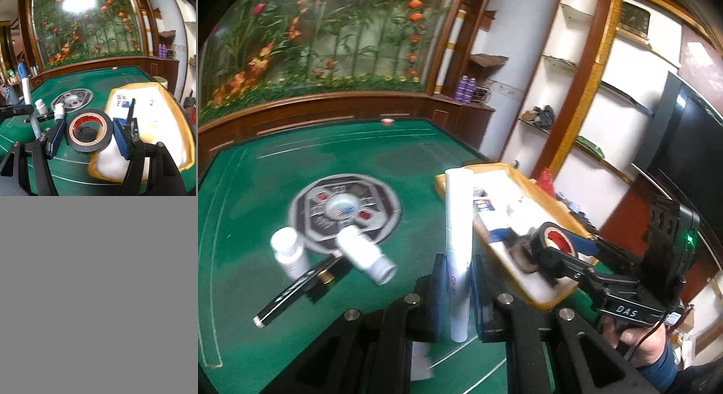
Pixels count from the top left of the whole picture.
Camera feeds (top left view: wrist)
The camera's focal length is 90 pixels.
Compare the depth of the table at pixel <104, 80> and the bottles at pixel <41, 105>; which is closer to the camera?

the bottles

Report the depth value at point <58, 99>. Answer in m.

0.398 m

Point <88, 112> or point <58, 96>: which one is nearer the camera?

point <88, 112>

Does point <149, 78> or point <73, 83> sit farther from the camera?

point <73, 83>

